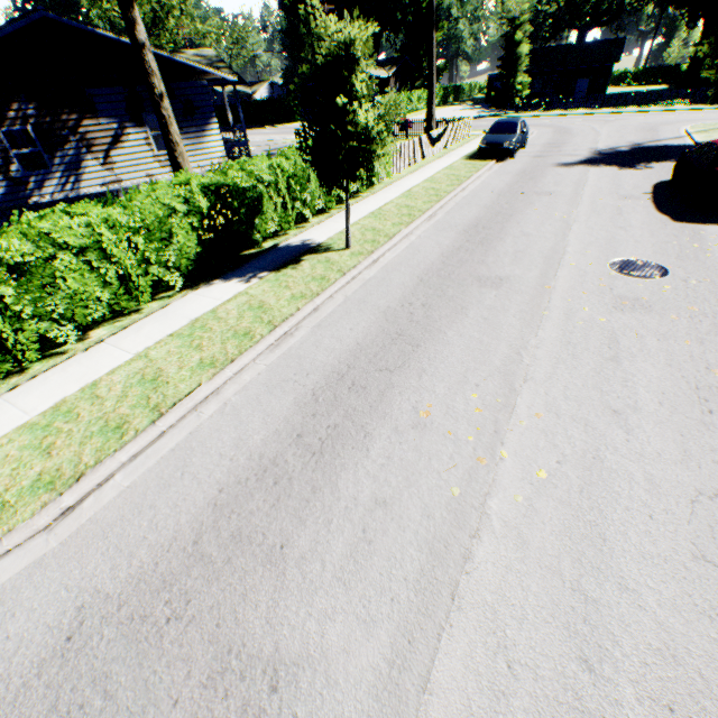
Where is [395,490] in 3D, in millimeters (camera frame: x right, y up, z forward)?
(428, -1548, 4215)

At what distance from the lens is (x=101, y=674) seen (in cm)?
305

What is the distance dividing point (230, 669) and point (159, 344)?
18.5 ft

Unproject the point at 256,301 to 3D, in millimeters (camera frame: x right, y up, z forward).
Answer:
(-2325, 1309, 8133)

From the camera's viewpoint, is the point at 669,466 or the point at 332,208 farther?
the point at 332,208

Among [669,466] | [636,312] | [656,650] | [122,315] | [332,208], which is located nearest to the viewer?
[656,650]

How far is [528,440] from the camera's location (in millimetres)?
4641

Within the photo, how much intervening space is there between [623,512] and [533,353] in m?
2.80

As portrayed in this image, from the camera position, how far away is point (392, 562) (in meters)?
3.59

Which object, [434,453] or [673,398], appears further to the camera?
[673,398]

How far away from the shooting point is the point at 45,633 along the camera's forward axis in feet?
10.9

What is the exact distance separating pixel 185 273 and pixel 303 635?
27.7 ft

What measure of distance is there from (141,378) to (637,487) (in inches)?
286

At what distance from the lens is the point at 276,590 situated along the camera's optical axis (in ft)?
11.4

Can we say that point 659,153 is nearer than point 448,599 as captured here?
No

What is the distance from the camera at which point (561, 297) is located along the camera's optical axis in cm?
741

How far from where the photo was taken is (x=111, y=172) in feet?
51.4

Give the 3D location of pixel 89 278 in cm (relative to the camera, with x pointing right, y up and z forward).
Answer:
(-542, 161, 721)

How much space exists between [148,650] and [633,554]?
4.58 m

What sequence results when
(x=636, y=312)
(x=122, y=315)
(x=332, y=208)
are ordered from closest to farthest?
1. (x=636, y=312)
2. (x=122, y=315)
3. (x=332, y=208)

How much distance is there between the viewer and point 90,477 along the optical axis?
459 centimetres

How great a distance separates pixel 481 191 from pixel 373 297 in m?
9.68

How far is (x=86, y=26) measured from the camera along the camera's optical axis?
13031 millimetres
